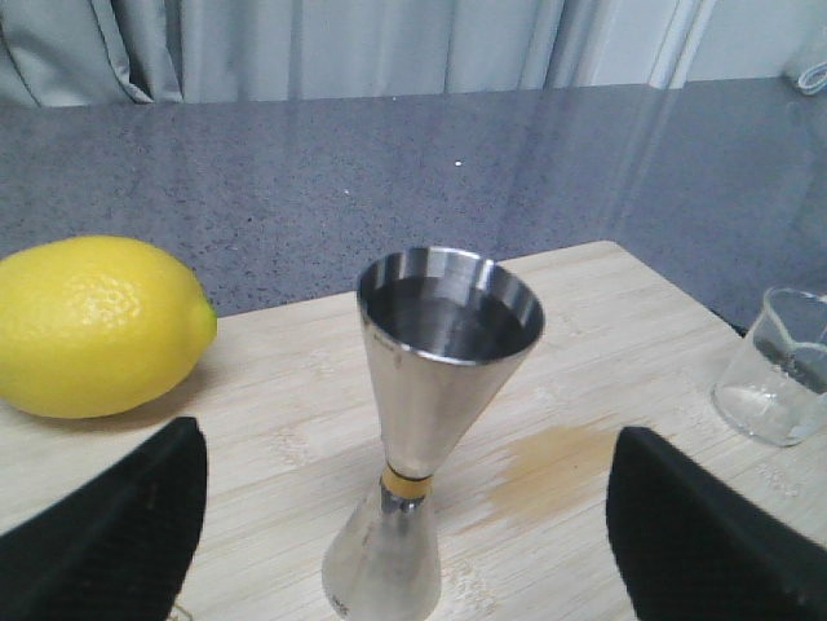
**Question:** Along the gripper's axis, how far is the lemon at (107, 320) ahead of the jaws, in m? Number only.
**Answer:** 0.103

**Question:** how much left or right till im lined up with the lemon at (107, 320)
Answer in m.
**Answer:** left: 0.102

